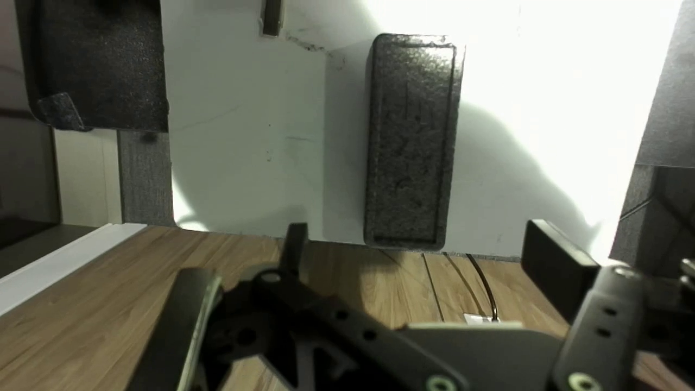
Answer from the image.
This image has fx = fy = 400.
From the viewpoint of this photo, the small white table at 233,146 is 0.265 m away.
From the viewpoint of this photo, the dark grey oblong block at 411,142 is 0.236 m away.
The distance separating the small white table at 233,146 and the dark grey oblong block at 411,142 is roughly 0.117 m.
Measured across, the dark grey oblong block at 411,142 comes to 0.050 m.
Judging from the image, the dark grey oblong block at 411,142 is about 0.126 m long.
